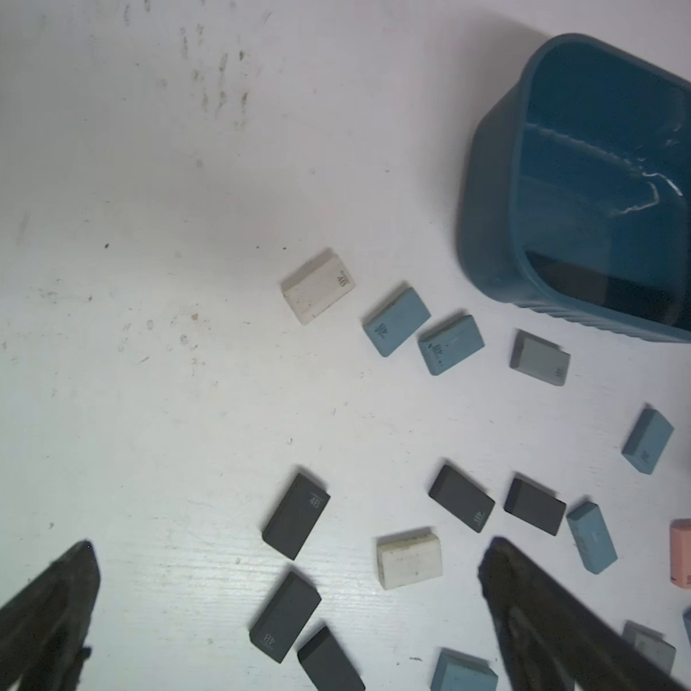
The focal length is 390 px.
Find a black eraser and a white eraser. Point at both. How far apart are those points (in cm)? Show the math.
Black eraser: pixel (454, 490), depth ≈ 27.6 cm
White eraser: pixel (408, 559), depth ≈ 26.5 cm
Gap across the image ≈ 5.4 cm
Depth gap = 27.6 - 26.5 = 1.1 cm
Total distance = √(gap across the image² + depth gap²) = √(5.4² + 1.1²) = 5.5 cm
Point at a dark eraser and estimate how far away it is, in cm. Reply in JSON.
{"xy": [300, 507], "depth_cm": 24.9}
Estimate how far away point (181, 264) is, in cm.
24.6
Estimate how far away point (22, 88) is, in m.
0.229
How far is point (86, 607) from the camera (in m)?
0.090
